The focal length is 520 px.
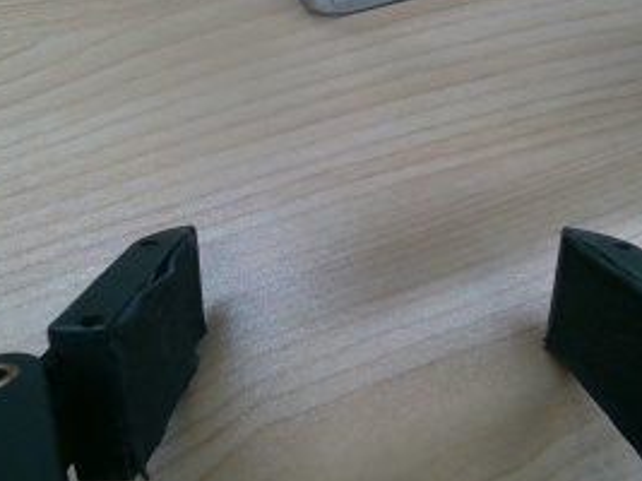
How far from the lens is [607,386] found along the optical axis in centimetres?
7.8

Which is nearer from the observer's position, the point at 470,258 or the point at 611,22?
the point at 470,258

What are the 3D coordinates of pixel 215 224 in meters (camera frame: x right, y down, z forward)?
(-0.024, -0.004, 0.119)

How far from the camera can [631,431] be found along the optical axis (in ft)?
0.24

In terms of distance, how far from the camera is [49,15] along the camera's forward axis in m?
0.15

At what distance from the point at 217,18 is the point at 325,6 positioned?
3.2 cm

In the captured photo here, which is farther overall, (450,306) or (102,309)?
(450,306)

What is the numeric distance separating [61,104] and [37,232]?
0.127 feet

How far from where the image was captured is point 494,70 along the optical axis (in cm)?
14.1

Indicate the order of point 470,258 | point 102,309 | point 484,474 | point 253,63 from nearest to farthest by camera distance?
point 102,309 < point 484,474 < point 470,258 < point 253,63

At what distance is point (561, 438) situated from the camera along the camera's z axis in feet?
0.32

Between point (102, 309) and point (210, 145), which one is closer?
point (102, 309)

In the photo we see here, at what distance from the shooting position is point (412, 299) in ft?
0.36

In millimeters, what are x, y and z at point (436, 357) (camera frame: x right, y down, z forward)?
(23, 23, 104)

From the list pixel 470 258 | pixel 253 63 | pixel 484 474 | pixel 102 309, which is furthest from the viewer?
pixel 253 63

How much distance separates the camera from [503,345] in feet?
0.35

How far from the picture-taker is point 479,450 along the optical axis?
0.10 meters

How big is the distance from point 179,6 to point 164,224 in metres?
0.08

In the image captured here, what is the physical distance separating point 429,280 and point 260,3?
0.10 m

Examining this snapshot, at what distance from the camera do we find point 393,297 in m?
0.11

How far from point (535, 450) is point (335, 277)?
0.165 ft

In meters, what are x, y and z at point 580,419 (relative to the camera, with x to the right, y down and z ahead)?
(0.049, 0.034, 0.098)

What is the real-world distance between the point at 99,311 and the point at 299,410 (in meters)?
0.05
